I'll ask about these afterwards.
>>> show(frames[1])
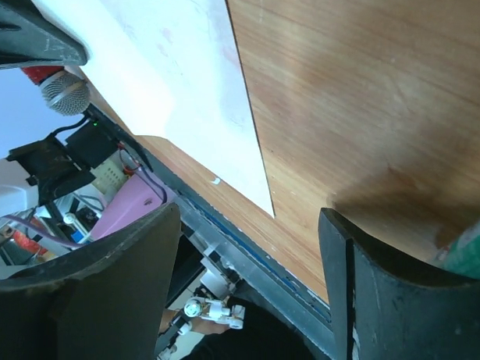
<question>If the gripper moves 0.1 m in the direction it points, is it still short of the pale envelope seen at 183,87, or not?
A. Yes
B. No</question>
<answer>B</answer>
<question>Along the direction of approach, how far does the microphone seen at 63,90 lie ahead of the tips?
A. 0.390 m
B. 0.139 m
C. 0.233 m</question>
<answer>C</answer>
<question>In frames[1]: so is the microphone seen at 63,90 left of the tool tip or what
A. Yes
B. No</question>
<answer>A</answer>
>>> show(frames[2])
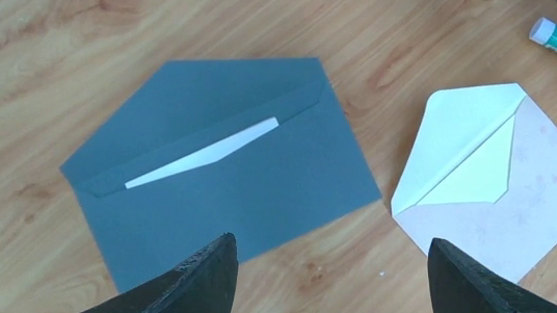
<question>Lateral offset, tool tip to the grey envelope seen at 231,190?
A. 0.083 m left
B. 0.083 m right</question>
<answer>A</answer>
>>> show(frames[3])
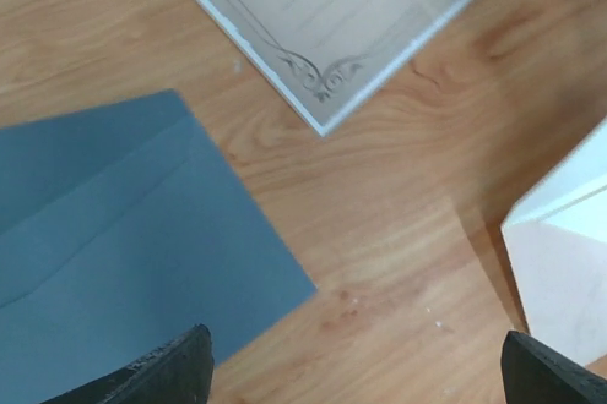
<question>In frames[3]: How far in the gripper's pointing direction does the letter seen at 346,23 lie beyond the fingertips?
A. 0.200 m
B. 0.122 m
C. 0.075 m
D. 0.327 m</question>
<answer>A</answer>
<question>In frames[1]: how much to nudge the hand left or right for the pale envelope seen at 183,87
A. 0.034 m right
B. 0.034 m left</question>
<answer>B</answer>
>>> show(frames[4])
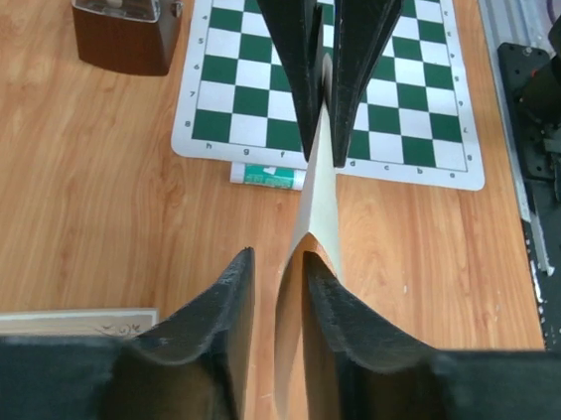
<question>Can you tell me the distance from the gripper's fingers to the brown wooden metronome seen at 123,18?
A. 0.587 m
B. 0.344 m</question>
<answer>B</answer>
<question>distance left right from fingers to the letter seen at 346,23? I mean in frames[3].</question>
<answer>0.007 m left.</answer>
